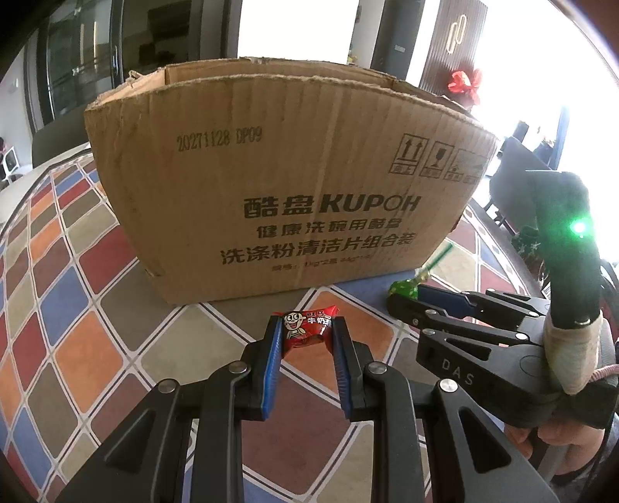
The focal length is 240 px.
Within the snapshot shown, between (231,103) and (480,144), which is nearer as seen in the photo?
(231,103)

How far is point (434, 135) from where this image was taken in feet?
0.304

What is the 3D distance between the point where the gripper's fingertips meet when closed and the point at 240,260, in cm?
5.3

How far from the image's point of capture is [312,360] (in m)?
0.154

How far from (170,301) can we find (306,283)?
104 mm

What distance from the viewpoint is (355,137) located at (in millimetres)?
89

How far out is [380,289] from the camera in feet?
0.649

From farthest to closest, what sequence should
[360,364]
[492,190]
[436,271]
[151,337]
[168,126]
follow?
[492,190], [436,271], [151,337], [360,364], [168,126]

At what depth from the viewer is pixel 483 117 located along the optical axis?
73.80 inches

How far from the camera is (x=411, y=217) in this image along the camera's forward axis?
0.142m

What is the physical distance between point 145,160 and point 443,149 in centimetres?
14.0

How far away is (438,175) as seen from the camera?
0.116 m

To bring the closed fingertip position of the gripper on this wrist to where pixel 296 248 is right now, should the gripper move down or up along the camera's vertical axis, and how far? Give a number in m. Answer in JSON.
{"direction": "up", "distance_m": 0.044}

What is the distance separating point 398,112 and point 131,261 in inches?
9.28

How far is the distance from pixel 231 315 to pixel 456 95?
286.5 cm

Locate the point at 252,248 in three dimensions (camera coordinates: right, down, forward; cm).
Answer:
(-3.0, -0.8, 13.0)

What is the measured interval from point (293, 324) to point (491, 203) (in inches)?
61.34

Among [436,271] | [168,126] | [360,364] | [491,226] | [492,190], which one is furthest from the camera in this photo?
[492,190]

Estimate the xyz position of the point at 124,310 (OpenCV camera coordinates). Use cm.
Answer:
(-15.0, 3.9, 15.1)

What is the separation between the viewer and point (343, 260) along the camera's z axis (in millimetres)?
165

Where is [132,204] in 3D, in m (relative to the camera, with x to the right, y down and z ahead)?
(-0.078, -0.026, 0.083)

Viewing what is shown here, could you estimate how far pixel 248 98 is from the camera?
0.066 metres

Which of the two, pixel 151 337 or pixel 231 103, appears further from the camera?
pixel 151 337

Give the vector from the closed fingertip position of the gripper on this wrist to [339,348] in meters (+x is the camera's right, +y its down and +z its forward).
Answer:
(0.014, 0.002, -0.033)

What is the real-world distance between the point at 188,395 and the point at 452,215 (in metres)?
0.191

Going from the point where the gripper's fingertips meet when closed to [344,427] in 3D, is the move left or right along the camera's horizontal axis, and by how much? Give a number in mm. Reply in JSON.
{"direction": "right", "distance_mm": 24}

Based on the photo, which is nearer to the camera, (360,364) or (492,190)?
(360,364)
